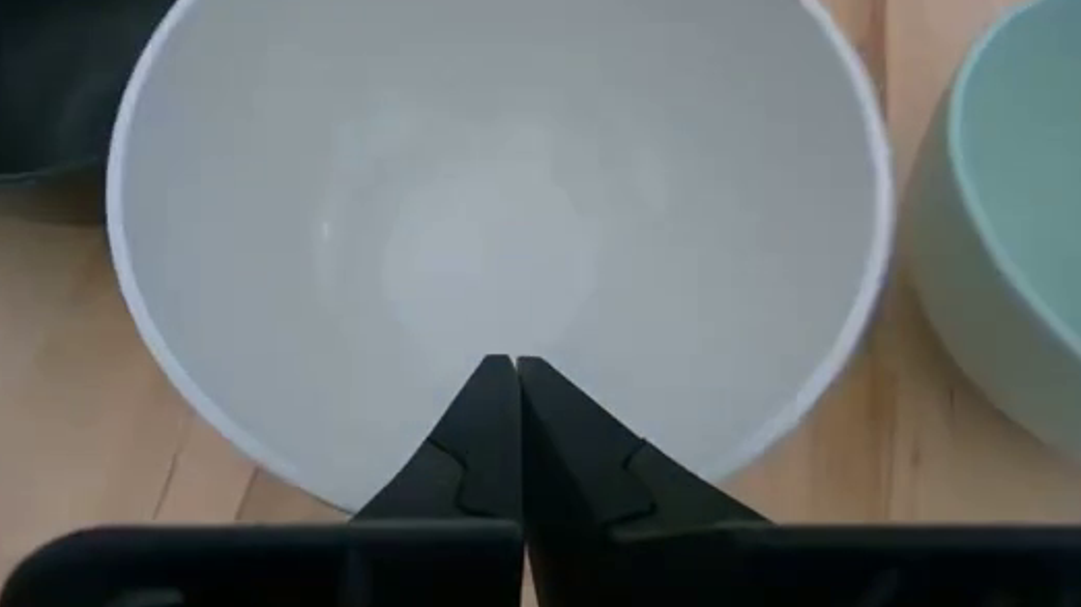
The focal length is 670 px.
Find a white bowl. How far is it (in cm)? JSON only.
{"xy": [500, 135], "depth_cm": 18.9}
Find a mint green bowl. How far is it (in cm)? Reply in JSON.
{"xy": [1015, 220], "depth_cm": 20.6}
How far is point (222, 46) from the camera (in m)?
0.149
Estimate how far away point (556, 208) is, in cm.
18.7
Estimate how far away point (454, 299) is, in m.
0.180
